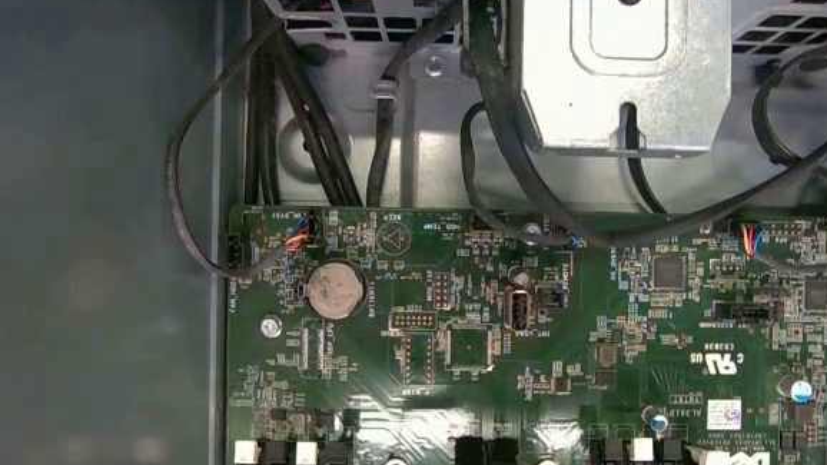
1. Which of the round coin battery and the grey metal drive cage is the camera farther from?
The round coin battery.
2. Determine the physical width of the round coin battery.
22 millimetres.
